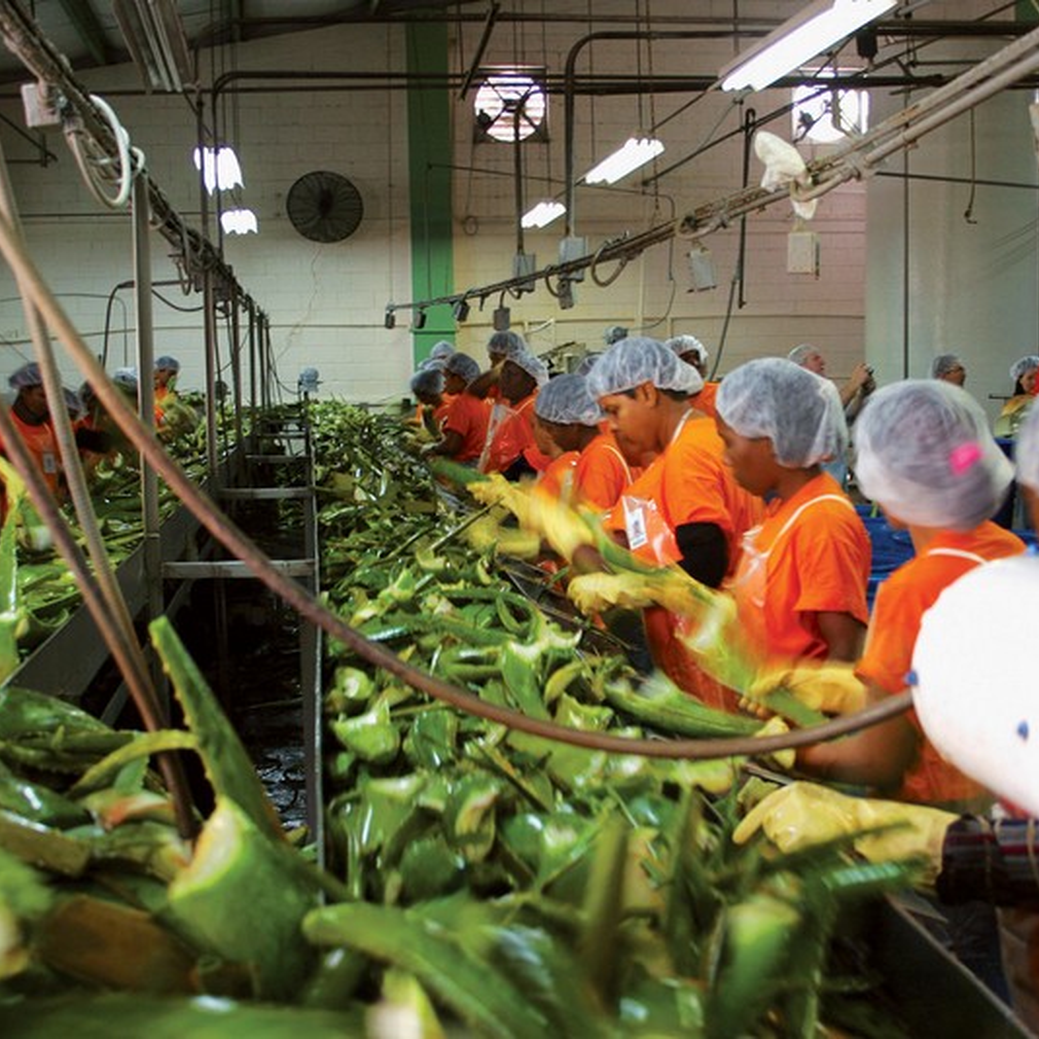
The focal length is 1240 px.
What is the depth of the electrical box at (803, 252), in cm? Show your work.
Edge pixels: (803, 228), (803, 275)
True size ~ 21.9 cm
Apparent size = 275 - 228 = 47 px
Distance from the camera = focal length * true size / apparent size = 1240 * 21.9 / 47 = 577.8 cm
